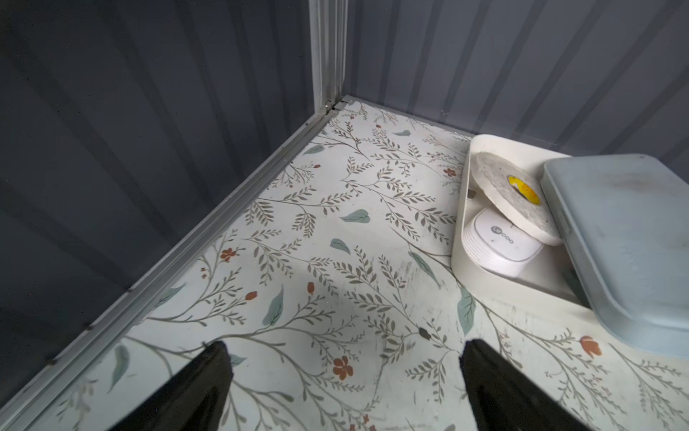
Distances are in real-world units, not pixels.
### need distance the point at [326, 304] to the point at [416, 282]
Around 84mm.

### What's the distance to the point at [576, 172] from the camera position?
Around 240mm.

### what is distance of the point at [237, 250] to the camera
Around 228mm.

